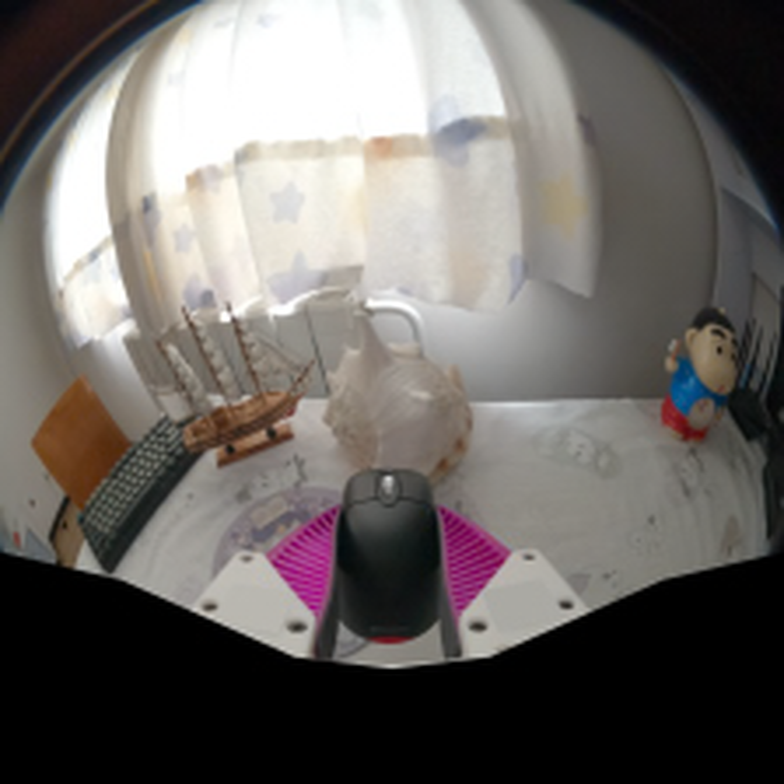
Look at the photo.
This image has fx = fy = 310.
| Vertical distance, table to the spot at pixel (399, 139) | 15.9 in |
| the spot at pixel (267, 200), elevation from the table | 13.1 in |
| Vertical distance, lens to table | 12.4 in |
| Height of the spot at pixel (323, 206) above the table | 11.6 in |
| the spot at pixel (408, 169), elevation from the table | 13.6 in |
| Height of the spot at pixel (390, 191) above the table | 12.2 in |
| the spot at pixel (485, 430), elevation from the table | 0.0 in |
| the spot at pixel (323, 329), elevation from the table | 2.0 in |
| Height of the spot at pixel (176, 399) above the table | 5.3 in |
